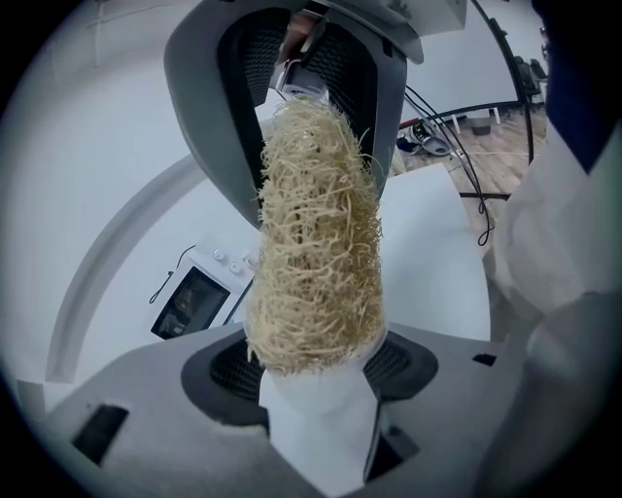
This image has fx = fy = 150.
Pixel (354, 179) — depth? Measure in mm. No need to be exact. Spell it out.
fifty millimetres
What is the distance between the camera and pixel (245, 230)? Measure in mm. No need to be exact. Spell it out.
one thousand fourteen millimetres
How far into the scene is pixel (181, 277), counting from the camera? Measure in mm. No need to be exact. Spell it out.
three hundred seventy-seven millimetres
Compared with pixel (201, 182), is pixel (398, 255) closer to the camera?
yes
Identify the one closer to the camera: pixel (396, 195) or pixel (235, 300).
pixel (396, 195)
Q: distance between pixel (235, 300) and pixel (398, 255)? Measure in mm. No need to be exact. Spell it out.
five hundred thirty-seven millimetres
